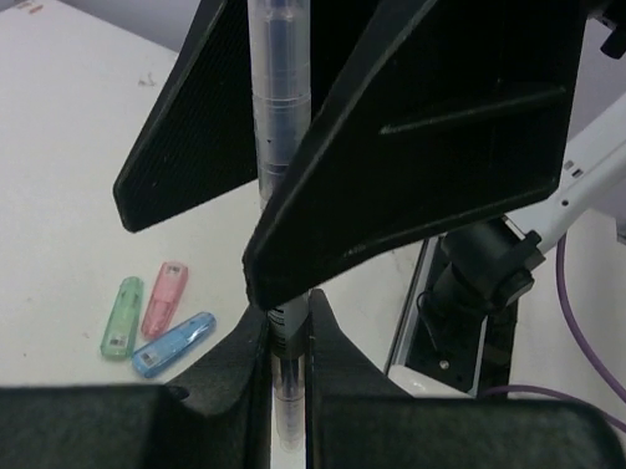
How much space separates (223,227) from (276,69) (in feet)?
1.599

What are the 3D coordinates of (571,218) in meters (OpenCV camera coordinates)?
(0.225, -0.014, 0.417)

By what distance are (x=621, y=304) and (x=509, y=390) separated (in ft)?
0.787

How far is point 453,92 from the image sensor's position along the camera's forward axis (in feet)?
0.322

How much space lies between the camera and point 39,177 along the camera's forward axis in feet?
1.771

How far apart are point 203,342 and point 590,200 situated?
1.208ft

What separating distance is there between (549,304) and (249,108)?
565 millimetres

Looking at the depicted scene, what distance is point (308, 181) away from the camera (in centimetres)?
8.0

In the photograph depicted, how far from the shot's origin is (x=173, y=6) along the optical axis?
755 millimetres

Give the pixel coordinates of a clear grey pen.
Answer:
(279, 127)

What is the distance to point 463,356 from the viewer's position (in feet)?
1.654

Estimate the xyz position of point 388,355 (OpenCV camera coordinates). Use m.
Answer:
(0.078, 0.125, 0.498)

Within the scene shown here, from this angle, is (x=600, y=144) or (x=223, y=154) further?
(x=600, y=144)

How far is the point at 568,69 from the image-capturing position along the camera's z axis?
0.329 feet

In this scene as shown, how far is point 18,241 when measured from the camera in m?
0.482

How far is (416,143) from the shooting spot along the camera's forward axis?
9.6 centimetres

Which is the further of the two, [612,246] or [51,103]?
[612,246]
